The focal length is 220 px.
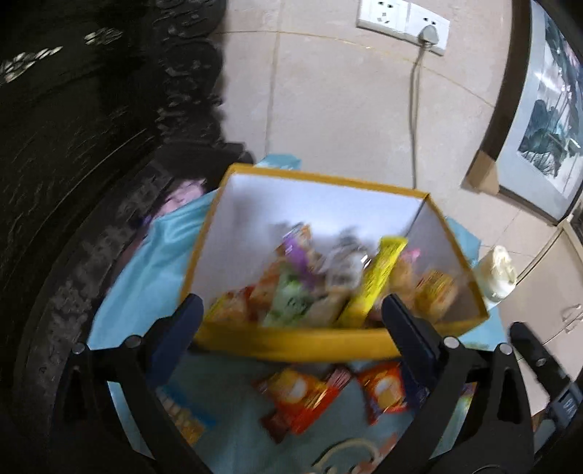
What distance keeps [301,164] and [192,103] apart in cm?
25.1

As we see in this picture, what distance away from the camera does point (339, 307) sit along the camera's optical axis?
0.214m

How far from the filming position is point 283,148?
43.7 centimetres

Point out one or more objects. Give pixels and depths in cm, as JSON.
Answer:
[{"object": "yellow box", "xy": [292, 343], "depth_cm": 16.7}, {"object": "light blue cloth", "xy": [146, 277], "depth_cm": 28.5}, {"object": "long yellow packet", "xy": [375, 281], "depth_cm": 21.8}]

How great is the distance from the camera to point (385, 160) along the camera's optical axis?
42.5 cm

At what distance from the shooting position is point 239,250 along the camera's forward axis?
1.148 ft

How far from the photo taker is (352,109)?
361mm

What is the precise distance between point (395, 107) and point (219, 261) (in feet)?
1.329

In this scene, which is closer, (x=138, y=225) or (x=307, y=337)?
(x=307, y=337)

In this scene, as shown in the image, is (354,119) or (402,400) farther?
(354,119)

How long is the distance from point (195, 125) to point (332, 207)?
0.271 metres

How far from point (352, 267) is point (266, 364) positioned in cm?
15.4

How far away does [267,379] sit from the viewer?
0.208 m

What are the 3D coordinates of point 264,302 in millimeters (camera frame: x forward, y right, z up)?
(268, -32, -87)

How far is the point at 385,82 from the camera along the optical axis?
311 mm

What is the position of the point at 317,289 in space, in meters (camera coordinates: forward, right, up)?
(0.231, 0.029, -0.060)

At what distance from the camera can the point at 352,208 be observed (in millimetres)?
350

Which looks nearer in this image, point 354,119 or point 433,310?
point 433,310
